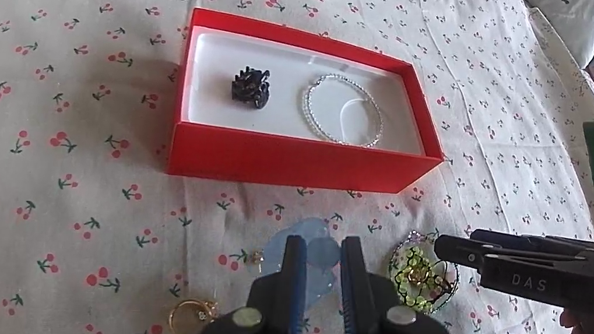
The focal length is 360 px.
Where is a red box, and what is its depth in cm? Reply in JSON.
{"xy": [205, 150], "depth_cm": 19.0}
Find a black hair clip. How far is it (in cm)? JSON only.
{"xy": [250, 87], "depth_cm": 20.8}
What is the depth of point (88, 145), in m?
0.184
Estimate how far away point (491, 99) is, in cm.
42.9
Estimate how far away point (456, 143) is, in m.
0.349
